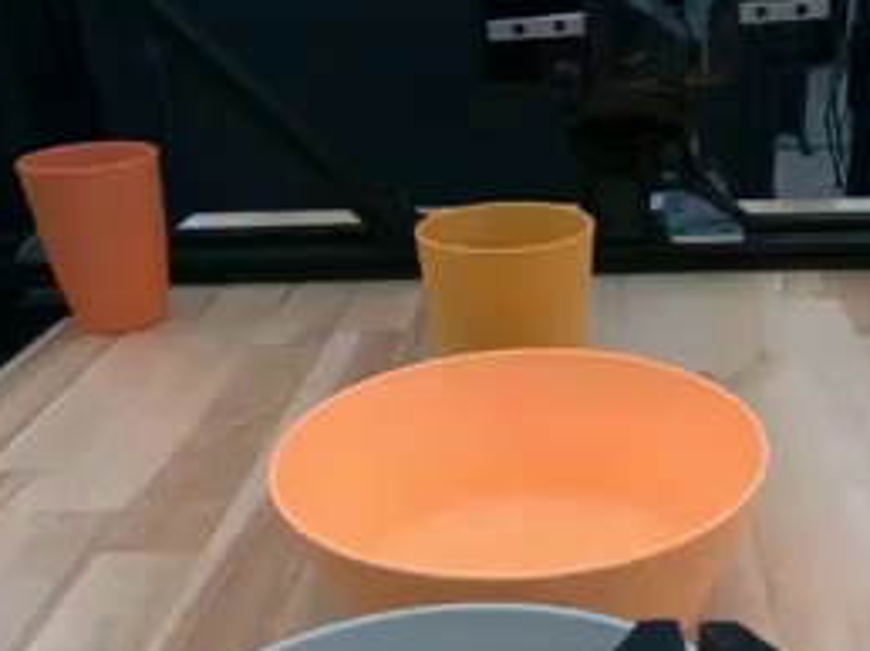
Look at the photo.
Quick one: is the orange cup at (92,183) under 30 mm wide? No.
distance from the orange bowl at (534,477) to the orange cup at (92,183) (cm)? About 35.7 cm.
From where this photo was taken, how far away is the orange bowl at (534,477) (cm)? About 45.3 cm.
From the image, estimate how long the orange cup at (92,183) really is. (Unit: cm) About 12.0 cm.
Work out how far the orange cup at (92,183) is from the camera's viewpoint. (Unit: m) About 0.626 m.
